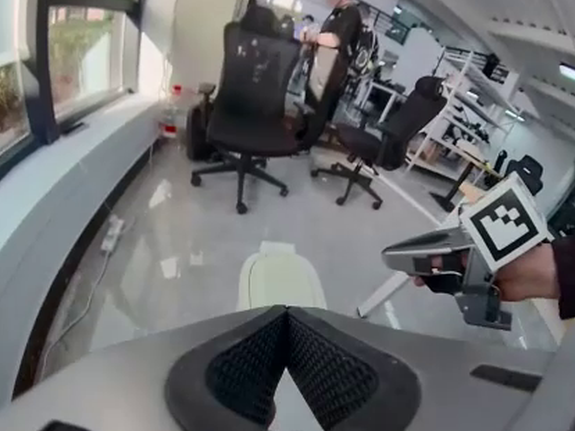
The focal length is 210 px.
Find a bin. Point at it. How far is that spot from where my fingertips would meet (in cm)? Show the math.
Where the fingertips would meet: at (297, 302), depth ~ 11.0 cm
Bin: at (278, 277), depth ~ 53.4 cm
Forward = object depth - fingertip depth = 53.4 - 11.0 = 42.4 cm
Right of the fingertips ~ -2.0 cm
Down from the fingertips ~ 13.4 cm
Distance = sqrt(forward**2 + right**2 + down**2) = sqrt(42.4**2 + (-2.0)**2 + 13.4**2) = 44.5 cm
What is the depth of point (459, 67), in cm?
221.9
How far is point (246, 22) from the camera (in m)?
1.023
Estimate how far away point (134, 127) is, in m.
1.056
